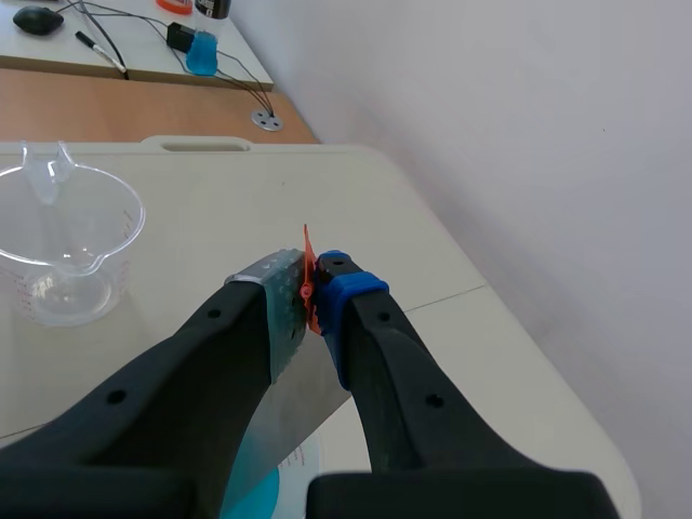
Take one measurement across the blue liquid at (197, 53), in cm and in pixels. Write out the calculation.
True size: about 6.2 cm
Edges: (187, 53), (215, 53)
Size in pixels = 215 - 187 = 28 px
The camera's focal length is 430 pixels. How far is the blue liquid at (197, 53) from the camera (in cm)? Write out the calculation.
Distance = focal length * true size / size in pixels = 430 * 6.2 / 28 = 95.2 cm
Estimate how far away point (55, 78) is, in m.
0.770
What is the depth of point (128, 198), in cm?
29.7
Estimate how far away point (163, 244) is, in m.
0.379
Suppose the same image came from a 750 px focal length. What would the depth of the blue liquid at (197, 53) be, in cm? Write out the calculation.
Distance = focal length * true size / size in pixels = 750 * 6.2 / 28 = 166.1 cm
